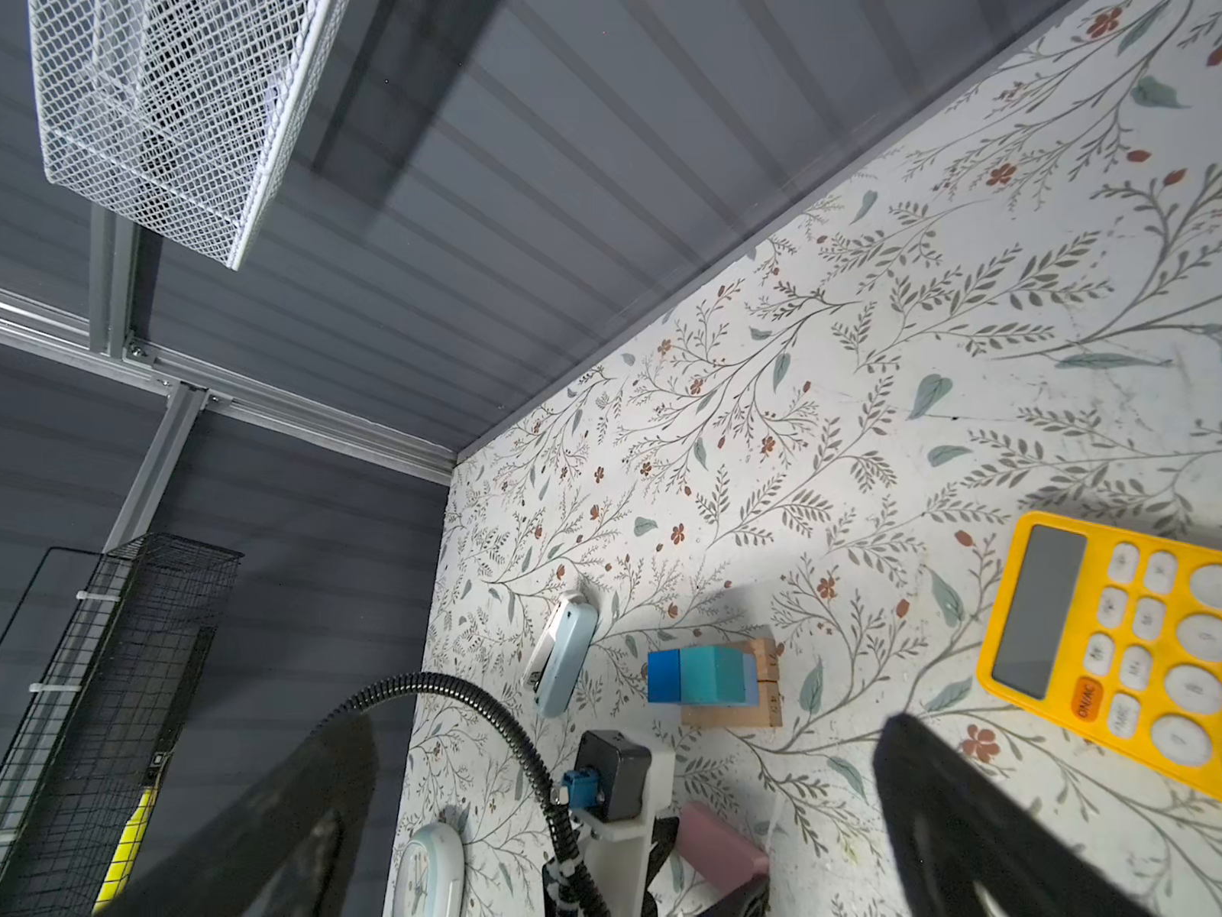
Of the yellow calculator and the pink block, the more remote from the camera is the pink block.
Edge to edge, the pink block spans 1.4 inches.
